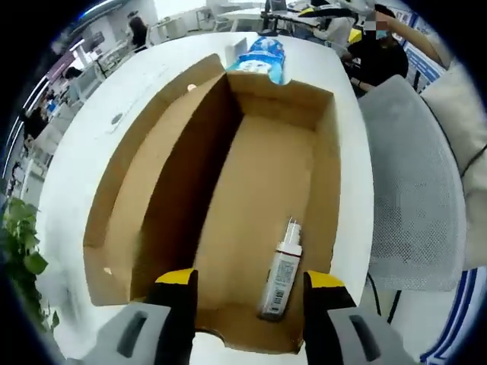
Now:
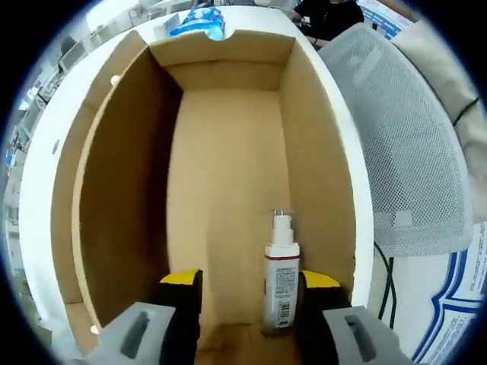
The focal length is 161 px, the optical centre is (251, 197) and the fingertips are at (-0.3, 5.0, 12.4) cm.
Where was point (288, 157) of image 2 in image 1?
[311, 182]
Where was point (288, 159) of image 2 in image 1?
[311, 184]
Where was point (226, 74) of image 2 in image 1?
[279, 109]
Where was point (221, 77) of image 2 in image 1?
[275, 111]
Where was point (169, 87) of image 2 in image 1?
[234, 109]
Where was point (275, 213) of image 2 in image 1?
[290, 220]
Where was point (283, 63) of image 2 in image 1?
[321, 112]
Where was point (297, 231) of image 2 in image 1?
[304, 239]
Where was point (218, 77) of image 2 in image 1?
[272, 111]
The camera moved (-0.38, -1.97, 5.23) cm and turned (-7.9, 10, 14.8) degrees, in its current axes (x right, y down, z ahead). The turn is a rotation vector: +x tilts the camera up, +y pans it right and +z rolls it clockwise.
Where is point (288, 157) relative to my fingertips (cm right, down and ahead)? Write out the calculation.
Match in image 1: (311, 182)
Lens distortion: too large to triangulate
Depth ≈ 15.6 cm
Right of the camera ≈ 3.8 cm
Down from the camera ≈ -4.1 cm
Offset = (right, down, depth) - fingertips = (3.8, -4.1, 15.6) - (-0.3, 5.0, 12.4) = (4.1, -9.1, 3.2) cm
Between the fingers? no
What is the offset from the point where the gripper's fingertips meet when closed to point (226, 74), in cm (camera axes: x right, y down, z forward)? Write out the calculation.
Match in image 1: (279, 109)
Lens distortion: too large to triangulate
Depth ≈ 14.6 cm
Right of the camera ≈ -2.9 cm
Down from the camera ≈ -14.6 cm
Offset = (right, down, depth) - fingertips = (-2.9, -14.6, 14.6) - (-0.3, 5.0, 12.4) = (-2.6, -19.6, 2.2) cm
Between the fingers? no
